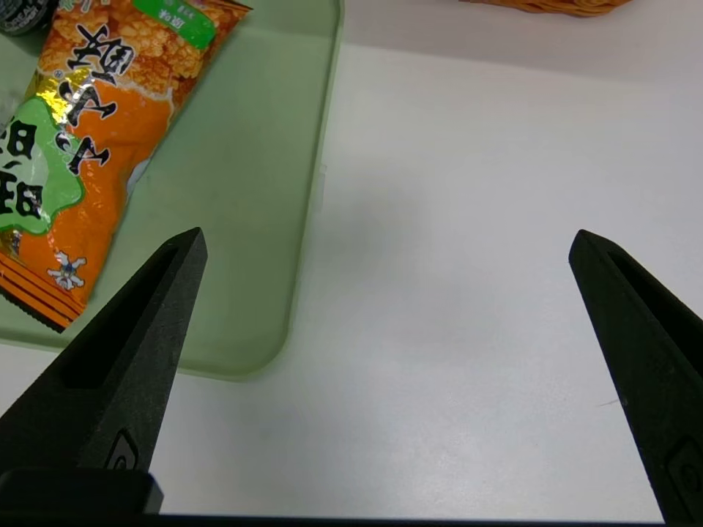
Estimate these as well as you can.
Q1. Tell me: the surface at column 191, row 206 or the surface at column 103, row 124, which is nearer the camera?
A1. the surface at column 103, row 124

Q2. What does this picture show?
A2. An open black two-fingered gripper is above a white surface, with an orange snack packet and part of a dark round object on a green tray at the left and part of an orange-brown object at the top edge.

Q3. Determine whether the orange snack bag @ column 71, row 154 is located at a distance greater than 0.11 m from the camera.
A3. yes

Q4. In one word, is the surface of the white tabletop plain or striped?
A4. Plain

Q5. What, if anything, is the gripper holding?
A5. The gripper is holding nothing.

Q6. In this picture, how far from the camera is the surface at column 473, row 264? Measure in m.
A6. 0.295 m

